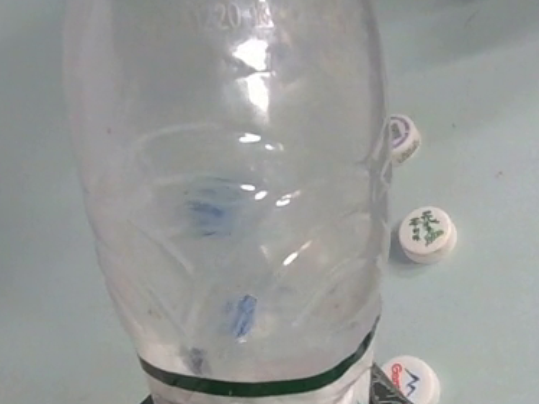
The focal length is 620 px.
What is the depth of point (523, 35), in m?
0.368
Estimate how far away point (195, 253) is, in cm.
8.3
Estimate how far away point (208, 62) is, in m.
0.080
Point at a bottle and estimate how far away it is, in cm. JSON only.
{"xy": [225, 71], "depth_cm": 8.0}
